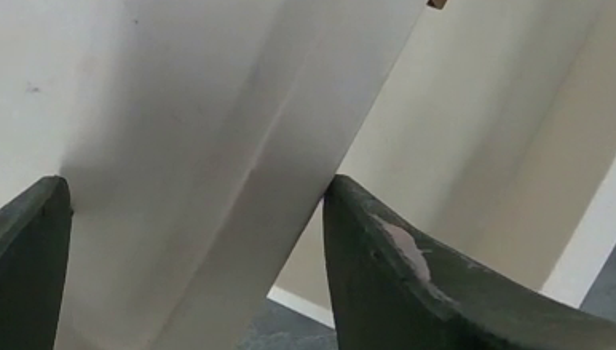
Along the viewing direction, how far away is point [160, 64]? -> Looks like 140 millimetres.
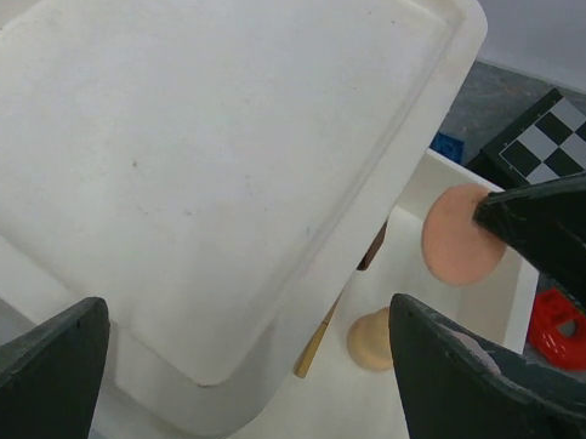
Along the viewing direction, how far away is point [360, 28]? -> Looks like 277 millimetres.
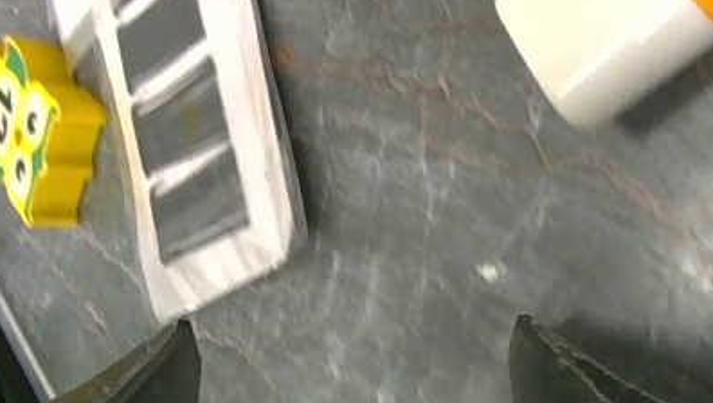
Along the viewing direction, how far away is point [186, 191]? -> Looks like 232 millimetres.
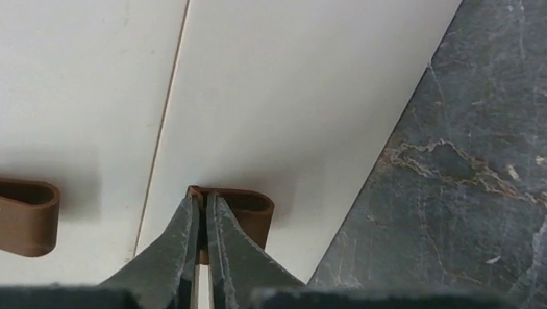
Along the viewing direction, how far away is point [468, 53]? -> Looks like 130 millimetres.
